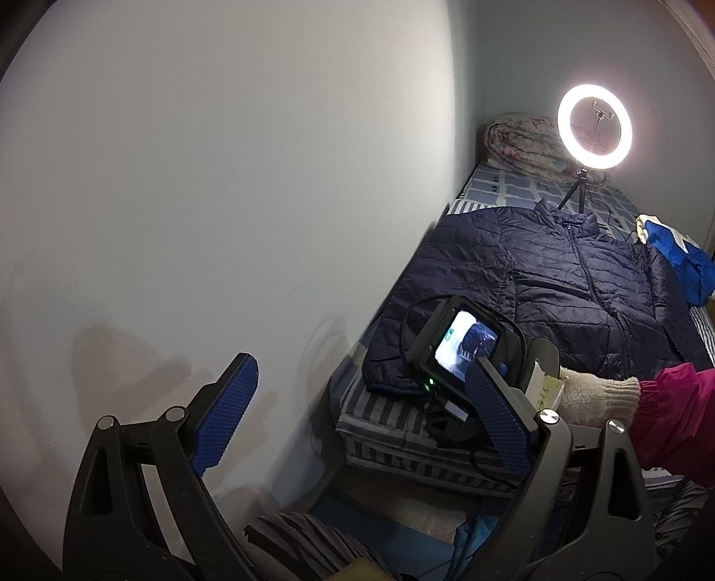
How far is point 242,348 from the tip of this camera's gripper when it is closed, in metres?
0.122

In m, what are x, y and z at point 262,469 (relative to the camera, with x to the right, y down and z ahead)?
(-0.118, 0.218, 0.259)

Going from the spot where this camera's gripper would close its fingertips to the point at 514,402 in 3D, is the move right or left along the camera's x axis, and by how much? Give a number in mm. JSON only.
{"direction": "right", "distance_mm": 51}

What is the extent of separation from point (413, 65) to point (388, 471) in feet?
2.099

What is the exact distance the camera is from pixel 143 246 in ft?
0.367

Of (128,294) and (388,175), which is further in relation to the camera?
(388,175)

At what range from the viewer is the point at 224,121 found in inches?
5.18

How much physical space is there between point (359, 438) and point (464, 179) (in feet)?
3.422

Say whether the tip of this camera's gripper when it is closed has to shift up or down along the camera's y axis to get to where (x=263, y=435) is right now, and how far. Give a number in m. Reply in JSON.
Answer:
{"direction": "down", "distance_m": 0.127}

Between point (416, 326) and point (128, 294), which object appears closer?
point (128, 294)

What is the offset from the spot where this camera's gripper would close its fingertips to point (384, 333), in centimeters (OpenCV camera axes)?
(3.4, 3.3, 26.9)

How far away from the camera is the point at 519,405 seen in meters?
0.073

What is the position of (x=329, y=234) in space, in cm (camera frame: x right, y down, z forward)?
(-3.3, -5.4, 27.7)

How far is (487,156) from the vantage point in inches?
47.11

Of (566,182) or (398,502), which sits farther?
(566,182)

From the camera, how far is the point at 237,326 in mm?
194

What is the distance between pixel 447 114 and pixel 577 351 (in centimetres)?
62.1

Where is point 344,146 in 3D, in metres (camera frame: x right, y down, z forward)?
(-0.017, -0.145, 0.256)

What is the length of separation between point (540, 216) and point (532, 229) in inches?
3.33

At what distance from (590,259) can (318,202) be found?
68.0cm

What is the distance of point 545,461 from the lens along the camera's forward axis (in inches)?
1.88

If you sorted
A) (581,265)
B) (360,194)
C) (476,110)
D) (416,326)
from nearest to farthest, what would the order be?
(360,194) < (416,326) < (581,265) < (476,110)

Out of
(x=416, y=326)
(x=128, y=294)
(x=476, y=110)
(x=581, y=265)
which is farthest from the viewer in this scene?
(x=476, y=110)

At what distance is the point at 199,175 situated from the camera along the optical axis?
5.19 inches

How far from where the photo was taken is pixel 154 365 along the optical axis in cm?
13.0

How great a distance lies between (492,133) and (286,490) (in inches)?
59.44

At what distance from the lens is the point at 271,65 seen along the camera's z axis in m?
0.141
